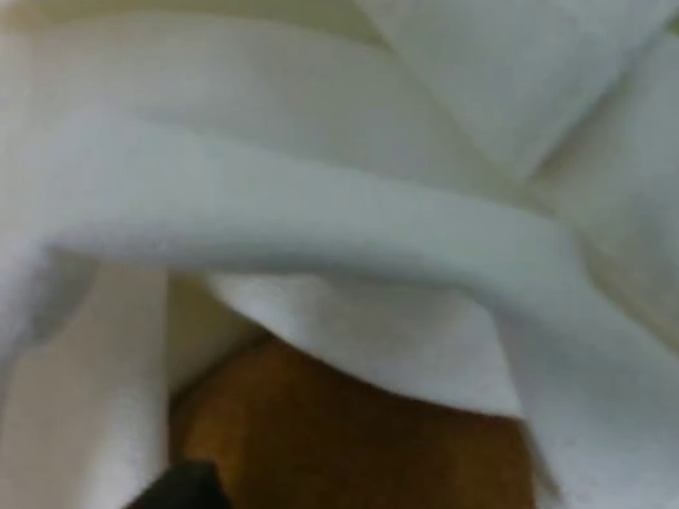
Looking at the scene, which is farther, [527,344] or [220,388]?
[220,388]

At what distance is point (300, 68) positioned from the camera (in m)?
0.128

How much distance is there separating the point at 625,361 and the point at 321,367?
0.035 meters

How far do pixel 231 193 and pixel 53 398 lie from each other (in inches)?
1.24

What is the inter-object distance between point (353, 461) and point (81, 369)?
0.098 feet

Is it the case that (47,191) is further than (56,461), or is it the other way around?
(56,461)

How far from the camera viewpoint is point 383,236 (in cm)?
10.5

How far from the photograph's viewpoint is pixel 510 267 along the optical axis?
0.107 m

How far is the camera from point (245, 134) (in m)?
0.112

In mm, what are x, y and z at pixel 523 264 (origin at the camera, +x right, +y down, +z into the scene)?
(17, 1, 107)

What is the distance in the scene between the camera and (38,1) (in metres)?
0.141

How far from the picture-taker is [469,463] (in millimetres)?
129

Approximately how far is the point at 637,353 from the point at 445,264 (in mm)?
22

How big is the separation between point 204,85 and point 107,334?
2.7 centimetres

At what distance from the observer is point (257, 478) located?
0.418ft

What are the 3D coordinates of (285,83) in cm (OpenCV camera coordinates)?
(-0.6, -1.8, 12.4)

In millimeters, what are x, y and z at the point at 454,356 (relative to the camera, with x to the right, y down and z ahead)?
(12, 11, 122)

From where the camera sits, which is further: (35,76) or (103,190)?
(35,76)

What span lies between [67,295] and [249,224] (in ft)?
0.052

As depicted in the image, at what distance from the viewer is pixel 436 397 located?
12.7cm

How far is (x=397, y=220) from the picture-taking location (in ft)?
0.347
